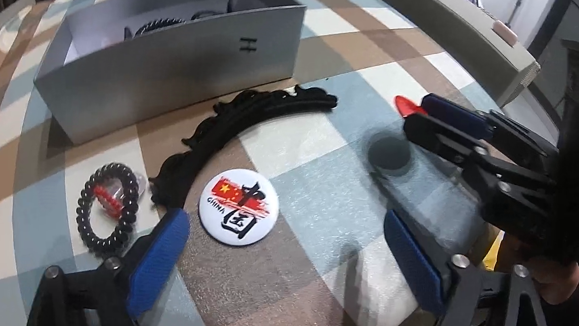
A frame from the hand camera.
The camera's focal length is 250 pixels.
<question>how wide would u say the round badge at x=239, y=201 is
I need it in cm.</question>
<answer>4.2 cm, roughly.</answer>
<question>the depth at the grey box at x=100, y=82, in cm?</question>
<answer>I'd say 11.3 cm.</answer>
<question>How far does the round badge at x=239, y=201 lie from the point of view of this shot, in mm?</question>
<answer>I'd say 126 mm.</answer>
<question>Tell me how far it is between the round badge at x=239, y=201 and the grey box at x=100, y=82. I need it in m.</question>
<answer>Just about 0.108 m.</answer>
